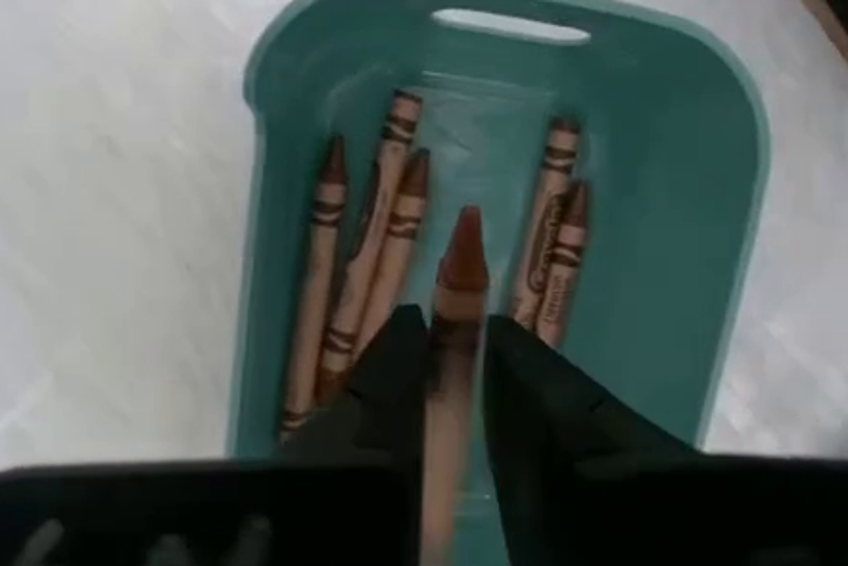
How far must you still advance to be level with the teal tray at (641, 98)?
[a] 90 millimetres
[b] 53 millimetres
[b]
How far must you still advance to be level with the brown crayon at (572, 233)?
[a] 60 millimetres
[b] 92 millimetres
[a]
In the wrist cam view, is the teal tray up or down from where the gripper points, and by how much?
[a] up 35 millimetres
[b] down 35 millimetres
[a]
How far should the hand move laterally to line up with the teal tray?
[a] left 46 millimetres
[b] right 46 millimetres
[b]
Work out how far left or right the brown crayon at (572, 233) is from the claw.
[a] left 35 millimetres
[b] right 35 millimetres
[b]
